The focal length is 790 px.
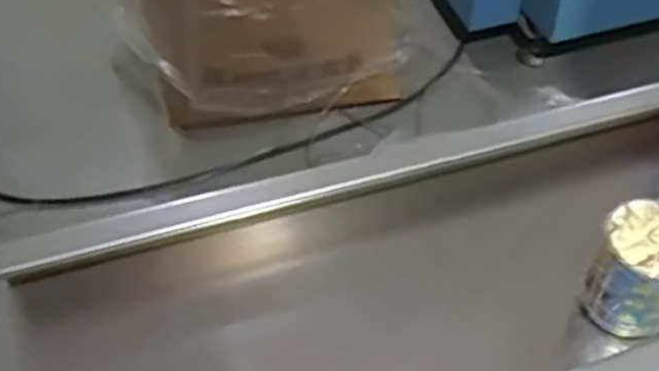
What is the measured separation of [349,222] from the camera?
79.7 cm

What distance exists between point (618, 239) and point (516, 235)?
0.189 meters

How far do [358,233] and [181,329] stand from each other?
0.656 ft

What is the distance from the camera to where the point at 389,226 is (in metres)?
0.812

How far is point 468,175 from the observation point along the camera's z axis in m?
0.813

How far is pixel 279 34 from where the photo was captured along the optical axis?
1.785 metres

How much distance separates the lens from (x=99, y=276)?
0.725 metres

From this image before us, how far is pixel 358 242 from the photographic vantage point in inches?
31.59

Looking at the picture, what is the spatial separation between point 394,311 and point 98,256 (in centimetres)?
27.5

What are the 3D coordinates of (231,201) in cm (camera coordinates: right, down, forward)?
(-8.6, 1.6, 73.3)

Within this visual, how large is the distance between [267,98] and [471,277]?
1.128 meters

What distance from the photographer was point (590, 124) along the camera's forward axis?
83.2cm

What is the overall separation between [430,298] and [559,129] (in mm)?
228

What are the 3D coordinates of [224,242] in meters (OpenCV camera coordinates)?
(-0.099, 0.056, 0.780)

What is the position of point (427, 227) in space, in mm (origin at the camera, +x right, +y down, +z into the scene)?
(101, 44, 805)

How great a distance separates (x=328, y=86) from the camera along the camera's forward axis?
1.999m

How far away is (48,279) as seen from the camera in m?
0.708

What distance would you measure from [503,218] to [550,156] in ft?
0.278
